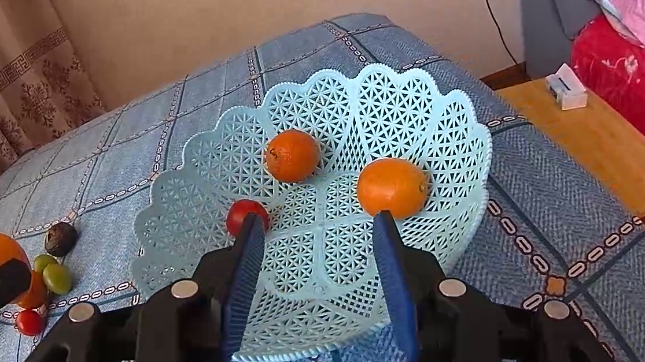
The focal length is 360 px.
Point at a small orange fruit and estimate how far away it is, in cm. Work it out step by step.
Position in the image: (393, 186)
Edge pixels: (358, 183), (428, 192)
Size in pixels = sqrt((428 - 358)^2 + (192 - 183)^2) = 71 px
True size ≈ 4.1 cm
Distance = focal length * true size / size in pixels = 360 * 4.1 / 71 = 20.8 cm
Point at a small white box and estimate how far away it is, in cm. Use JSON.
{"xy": [563, 84], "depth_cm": 85.1}
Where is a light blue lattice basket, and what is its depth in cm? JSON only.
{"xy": [319, 295], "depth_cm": 18.2}
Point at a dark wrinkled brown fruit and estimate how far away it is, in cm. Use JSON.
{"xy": [62, 235], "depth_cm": 27.9}
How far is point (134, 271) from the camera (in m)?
0.16
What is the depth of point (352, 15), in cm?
52.3
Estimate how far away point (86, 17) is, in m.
1.00
